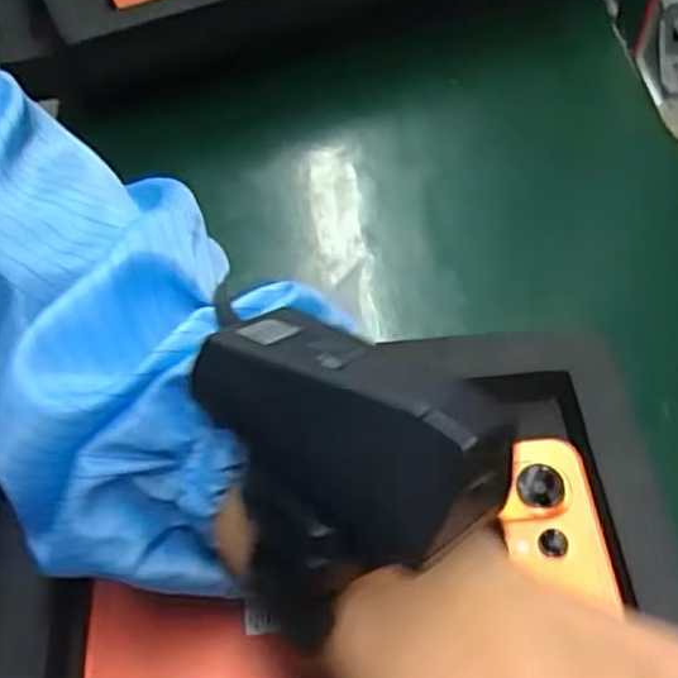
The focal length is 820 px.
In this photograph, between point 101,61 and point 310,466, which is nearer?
point 310,466

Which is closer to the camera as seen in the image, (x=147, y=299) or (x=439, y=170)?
(x=147, y=299)

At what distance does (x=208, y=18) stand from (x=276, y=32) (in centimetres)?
4.1

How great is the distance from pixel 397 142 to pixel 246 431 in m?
0.322

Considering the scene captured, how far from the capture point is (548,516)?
0.920 feet

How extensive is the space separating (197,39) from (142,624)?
31.7cm

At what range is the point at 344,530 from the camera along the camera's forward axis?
0.166 meters

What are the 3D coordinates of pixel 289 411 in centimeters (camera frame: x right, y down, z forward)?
(-1.0, 1.5, 17.0)

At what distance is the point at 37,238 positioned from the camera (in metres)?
0.224

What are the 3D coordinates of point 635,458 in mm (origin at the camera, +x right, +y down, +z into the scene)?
(104, 42, 288)

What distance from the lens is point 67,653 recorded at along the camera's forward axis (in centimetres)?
25.4

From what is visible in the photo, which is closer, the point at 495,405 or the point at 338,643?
the point at 338,643

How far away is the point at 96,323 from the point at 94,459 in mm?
34

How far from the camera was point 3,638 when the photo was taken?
0.255 metres

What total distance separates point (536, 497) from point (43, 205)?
0.608 feet

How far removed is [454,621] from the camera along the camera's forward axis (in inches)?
7.20

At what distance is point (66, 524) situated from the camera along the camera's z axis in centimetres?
20.3

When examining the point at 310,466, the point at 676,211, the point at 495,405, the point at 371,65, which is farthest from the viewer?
the point at 371,65

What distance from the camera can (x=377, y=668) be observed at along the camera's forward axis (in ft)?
0.591

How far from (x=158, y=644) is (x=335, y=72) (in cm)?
34.3

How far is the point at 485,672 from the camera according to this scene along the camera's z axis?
0.177m

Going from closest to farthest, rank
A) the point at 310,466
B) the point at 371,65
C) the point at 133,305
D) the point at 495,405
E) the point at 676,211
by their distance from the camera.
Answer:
the point at 310,466 < the point at 133,305 < the point at 495,405 < the point at 676,211 < the point at 371,65

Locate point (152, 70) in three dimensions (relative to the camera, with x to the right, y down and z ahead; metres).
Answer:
(-0.105, -0.151, 0.463)
